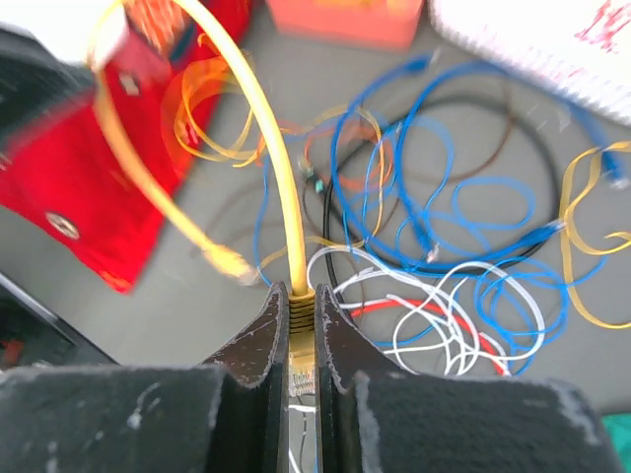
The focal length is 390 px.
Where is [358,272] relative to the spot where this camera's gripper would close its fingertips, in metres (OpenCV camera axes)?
(0.050, 0.015, 0.271)

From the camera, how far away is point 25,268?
0.482 meters

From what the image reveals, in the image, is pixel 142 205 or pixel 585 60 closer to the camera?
pixel 585 60

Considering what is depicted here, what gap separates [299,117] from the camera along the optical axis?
18.60 inches

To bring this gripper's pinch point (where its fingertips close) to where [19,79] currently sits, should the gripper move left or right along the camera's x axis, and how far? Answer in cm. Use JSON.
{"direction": "left", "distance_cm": 14.0}

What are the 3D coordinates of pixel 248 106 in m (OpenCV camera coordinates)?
(-0.083, -0.167, 0.484)

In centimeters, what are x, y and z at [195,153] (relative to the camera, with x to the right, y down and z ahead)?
(-14.5, -10.5, 46.9)

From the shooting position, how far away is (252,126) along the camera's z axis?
1.569 feet

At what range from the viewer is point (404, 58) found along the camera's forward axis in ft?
1.544

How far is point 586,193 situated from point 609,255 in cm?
6.9

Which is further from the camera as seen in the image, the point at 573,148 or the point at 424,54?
the point at 424,54

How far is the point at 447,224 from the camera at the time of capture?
1.381ft

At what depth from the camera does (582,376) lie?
0.370 m

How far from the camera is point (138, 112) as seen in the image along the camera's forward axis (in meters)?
0.421

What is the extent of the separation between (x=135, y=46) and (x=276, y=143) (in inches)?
14.24

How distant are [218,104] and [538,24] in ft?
1.309

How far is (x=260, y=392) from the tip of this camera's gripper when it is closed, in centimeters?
10.9

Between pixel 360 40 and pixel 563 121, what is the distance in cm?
25.3

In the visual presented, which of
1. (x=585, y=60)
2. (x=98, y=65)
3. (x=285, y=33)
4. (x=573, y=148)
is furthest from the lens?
(x=285, y=33)

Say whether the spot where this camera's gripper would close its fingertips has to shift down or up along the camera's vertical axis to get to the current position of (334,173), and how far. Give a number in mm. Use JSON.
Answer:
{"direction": "up", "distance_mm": 93}

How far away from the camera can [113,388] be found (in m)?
0.032

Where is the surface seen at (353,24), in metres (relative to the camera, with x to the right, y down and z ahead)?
(0.045, -0.253, 0.450)

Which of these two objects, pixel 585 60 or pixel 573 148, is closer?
pixel 585 60

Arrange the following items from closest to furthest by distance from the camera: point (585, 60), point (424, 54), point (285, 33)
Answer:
point (585, 60)
point (424, 54)
point (285, 33)

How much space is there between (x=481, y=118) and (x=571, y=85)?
9.1 cm

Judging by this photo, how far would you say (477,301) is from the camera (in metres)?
0.397

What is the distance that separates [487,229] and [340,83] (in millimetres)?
246
